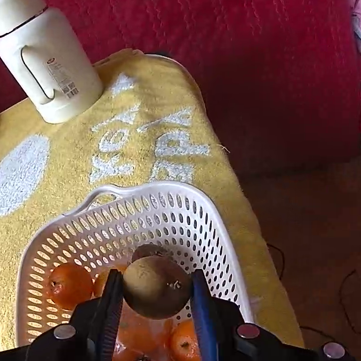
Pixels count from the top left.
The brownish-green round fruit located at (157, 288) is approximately 29 mm in width.
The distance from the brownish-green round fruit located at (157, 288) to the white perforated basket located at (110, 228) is 138 mm.
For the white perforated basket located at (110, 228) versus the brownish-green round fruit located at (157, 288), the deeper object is the white perforated basket.
